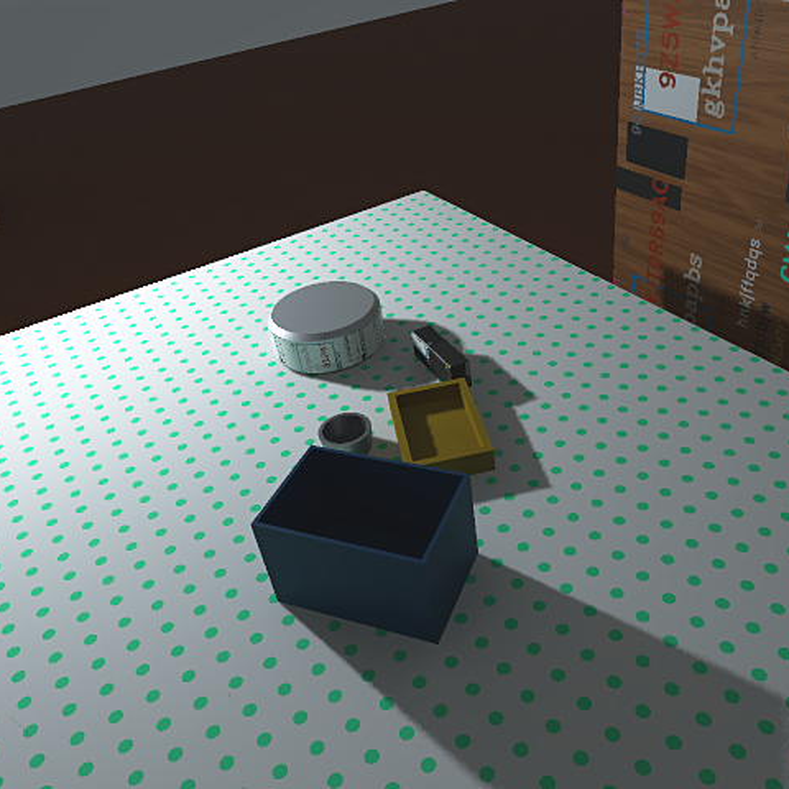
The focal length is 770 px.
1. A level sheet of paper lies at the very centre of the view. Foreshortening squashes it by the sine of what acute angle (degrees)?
around 36 degrees
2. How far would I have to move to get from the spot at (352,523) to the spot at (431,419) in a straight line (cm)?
around 10 cm
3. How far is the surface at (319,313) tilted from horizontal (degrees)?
around 0 degrees
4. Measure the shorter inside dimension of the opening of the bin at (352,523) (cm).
around 5 cm
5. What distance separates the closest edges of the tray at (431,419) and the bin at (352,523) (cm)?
around 4 cm
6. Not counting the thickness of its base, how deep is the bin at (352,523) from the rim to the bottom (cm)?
around 5 cm
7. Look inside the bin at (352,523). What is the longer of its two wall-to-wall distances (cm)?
around 8 cm
